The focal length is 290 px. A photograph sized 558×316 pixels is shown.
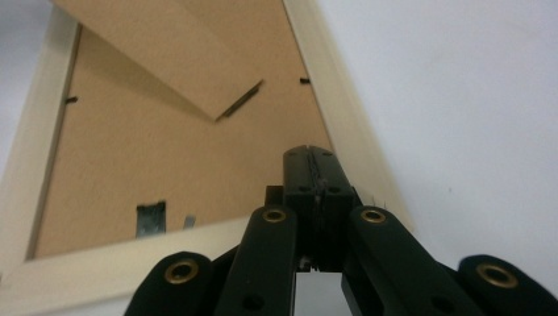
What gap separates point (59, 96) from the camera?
0.585ft

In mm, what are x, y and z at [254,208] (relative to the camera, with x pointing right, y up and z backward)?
(-12, -25, -140)

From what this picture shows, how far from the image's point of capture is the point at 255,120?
6.52 inches

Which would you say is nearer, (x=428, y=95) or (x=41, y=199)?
(x=41, y=199)

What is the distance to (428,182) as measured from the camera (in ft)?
0.520

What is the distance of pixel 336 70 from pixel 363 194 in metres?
0.082

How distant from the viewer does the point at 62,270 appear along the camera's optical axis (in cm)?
12.8

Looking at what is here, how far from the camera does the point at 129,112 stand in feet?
0.571

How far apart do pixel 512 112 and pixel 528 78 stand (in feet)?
0.113

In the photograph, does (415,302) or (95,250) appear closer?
(415,302)

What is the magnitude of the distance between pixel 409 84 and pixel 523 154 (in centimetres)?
7.6

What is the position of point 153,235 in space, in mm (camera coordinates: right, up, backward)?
(-60, -37, -137)

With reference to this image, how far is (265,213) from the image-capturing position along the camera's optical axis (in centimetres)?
7.4

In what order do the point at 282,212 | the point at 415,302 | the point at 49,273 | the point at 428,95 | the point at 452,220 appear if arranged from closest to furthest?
the point at 415,302
the point at 282,212
the point at 49,273
the point at 452,220
the point at 428,95

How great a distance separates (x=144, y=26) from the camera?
177 millimetres

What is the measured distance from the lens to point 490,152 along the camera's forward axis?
0.165 metres

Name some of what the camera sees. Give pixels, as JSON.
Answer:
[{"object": "small metal hanger", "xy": [150, 217]}]

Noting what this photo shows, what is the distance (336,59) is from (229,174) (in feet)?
0.326
